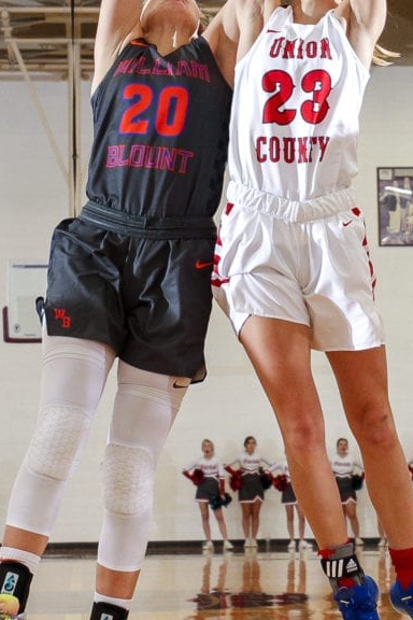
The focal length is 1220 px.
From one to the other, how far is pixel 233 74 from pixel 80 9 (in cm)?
1409

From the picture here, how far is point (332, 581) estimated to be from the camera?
4.44 meters

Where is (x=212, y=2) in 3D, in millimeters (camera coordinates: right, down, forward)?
(93, -4890, 19221)

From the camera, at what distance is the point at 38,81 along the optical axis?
2078cm

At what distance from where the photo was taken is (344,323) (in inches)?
175

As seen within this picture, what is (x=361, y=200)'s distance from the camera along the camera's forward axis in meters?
20.8

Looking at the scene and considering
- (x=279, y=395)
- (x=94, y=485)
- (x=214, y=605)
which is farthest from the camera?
(x=94, y=485)

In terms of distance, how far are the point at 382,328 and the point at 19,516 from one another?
148 cm

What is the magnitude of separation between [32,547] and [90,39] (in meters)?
17.1

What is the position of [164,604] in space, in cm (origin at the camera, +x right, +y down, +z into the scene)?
(-43, 300, 1268)

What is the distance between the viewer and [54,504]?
433 cm

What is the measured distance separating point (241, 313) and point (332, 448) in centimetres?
1631

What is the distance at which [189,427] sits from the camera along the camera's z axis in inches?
806

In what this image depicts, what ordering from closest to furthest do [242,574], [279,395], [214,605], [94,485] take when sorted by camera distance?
[279,395], [214,605], [242,574], [94,485]

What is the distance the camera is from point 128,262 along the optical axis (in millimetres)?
4533

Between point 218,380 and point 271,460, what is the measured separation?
1581 mm

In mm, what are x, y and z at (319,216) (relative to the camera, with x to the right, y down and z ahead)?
(420, -344, 4498)

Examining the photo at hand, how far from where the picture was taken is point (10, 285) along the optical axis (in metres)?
20.4

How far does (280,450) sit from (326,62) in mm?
16216

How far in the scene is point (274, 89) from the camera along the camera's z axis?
4516 millimetres

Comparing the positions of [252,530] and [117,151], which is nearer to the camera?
[117,151]

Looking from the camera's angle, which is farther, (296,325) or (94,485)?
(94,485)

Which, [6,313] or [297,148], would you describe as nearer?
[297,148]
